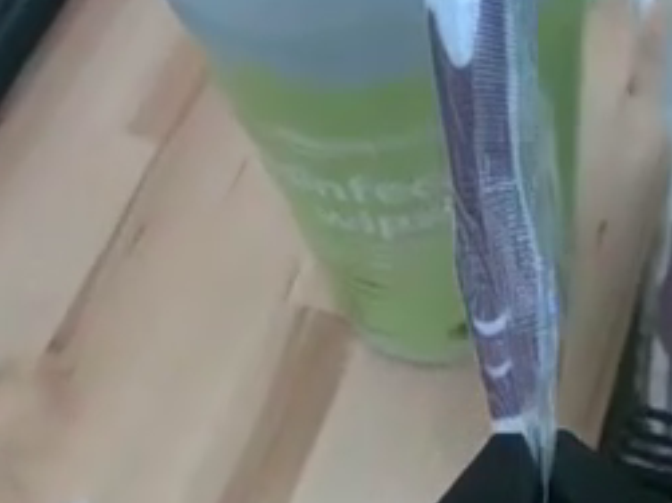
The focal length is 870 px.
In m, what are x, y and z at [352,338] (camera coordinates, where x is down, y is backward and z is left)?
(0.037, -0.365, -0.008)

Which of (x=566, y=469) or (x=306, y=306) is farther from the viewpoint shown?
(x=306, y=306)

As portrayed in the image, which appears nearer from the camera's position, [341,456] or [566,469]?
[566,469]

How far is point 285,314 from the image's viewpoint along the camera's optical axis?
37.8 cm

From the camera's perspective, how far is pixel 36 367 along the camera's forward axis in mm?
394

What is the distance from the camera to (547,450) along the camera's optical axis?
0.309ft

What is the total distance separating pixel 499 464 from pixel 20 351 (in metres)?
0.35

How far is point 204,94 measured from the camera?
44.4 cm

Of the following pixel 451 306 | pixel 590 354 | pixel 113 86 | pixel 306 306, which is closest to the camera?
pixel 451 306

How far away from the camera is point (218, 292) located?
1.282 ft

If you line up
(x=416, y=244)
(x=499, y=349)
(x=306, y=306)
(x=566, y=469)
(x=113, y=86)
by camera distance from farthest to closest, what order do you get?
(x=113, y=86), (x=306, y=306), (x=416, y=244), (x=499, y=349), (x=566, y=469)

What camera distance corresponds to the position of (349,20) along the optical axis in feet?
0.58

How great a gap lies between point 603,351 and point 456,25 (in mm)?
244

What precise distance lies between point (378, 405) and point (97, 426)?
0.12 m

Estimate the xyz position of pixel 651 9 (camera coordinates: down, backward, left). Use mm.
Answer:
(-116, -407, -151)

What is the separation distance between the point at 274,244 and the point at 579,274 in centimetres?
13.5

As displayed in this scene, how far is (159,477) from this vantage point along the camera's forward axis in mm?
357

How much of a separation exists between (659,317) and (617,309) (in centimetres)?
11.4

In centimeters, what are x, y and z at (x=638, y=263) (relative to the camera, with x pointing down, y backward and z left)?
(0.5, -35.0, -12.7)

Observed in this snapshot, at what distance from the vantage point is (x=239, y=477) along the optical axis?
0.35m

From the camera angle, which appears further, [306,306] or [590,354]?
[306,306]

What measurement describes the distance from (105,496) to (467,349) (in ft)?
0.52

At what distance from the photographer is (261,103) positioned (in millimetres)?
212
